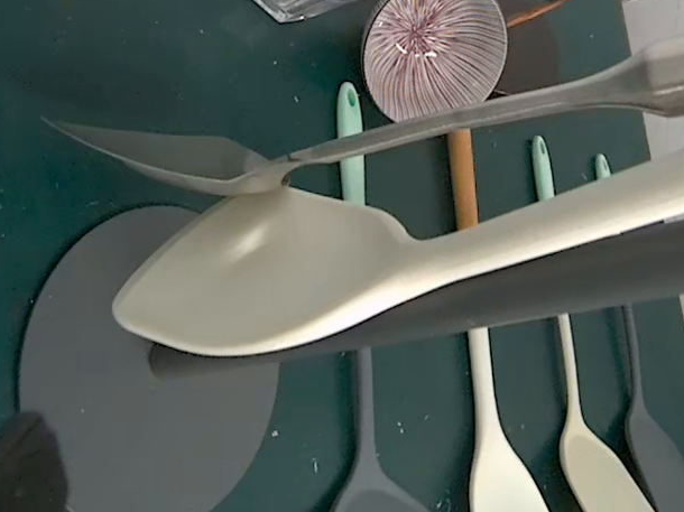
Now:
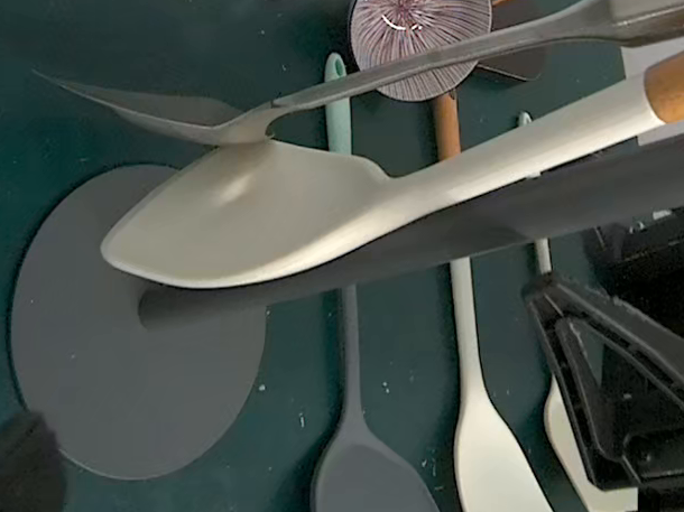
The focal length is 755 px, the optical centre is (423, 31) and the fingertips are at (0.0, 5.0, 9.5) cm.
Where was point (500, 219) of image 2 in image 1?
[526, 288]
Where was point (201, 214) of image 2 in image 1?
[214, 270]
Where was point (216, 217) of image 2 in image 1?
[231, 274]
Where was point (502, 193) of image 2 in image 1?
[532, 265]
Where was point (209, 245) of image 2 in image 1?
[223, 307]
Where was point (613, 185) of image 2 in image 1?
[651, 261]
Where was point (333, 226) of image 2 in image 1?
[351, 291]
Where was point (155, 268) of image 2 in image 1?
[167, 332]
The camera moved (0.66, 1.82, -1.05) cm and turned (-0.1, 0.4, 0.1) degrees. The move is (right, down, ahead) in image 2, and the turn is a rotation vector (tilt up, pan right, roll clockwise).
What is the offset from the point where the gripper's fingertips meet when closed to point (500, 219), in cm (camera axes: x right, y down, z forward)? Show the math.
Same point in image 1: (526, 288)
Lens distortion: small
With the camera's turn undone = (526, 288) rotated by (0.1, -0.4, -0.1) degrees = (521, 286)
Disparity in y = 286 - 219 = 67 px
Pixels from centre = 286 - 31 = 255 px
Depth = (focal length * move down - pixels from centre * move ahead) / disparity = (755 * 1.82 - 255 * (-1.05)) / 67 = (1374.1 - (-267.75)) / 67 = 1641.85 / 67 = 24.5 cm
Right of the camera ~ 2.5 cm
Down from the camera ~ 5.7 cm
Offset = (right, down, depth) - fingertips = (2.5, 5.7, 24.5) - (0.0, 5.0, 9.5) = (2.5, 0.7, 15.0) cm
Is that point where the fingertips would close? no
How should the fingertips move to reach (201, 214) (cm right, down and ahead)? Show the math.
Same point in image 1: (214, 270)
Lens distortion: small
With the camera's turn undone = (214, 270) rotated by (0.1, -0.4, -0.1) degrees = (209, 269)
Disparity in y = 269 - 214 = 55 px
Pixels from centre = 269 - 31 = 238 px
Depth = (focal length * move down - pixels from centre * move ahead) / disparity = (755 * 1.82 - 238 * (-1.05)) / 55 = (1374.1 - (-249.9)) / 55 = 1624 / 55 = 29.5 cm
Right of the camera ~ -8.7 cm
Down from the camera ~ 6.7 cm
Offset = (right, down, depth) - fingertips = (-8.7, 6.7, 29.5) - (0.0, 5.0, 9.5) = (-8.7, 1.7, 20.0) cm
Is that point where the fingertips would close? no
